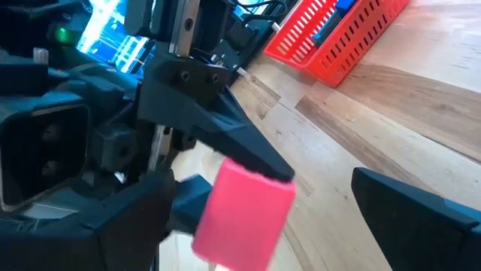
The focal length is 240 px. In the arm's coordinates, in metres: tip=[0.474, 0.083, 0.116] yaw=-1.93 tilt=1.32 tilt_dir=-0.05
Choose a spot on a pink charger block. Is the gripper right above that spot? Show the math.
Pink charger block: at (251, 199)
Where the gripper would land: (269, 177)
Offset right in the image: about -0.003 m
Offset up in the image: about -0.014 m
Image right, in the arm's axes = (cos(yaw), sin(yaw)) = (cos(-1.93), sin(-1.93)) = (-0.352, -0.936)
Image up, in the arm's axes = (-sin(yaw), cos(yaw)) = (0.936, -0.352)
Move = offset right * image right + offset up * image up = -0.003 * (-0.352, -0.936) + (-0.014) * (0.936, -0.352) = (-0.012, 0.008) m
Goal = tip + move = (0.474, 0.083) + (-0.012, 0.008) = (0.462, 0.091) m
Distance to move = sqrt((-0.012)^2 + 0.008^2) = 0.014 m
Lined up (within 0.02 m)? 0.014 < 0.02, so yes
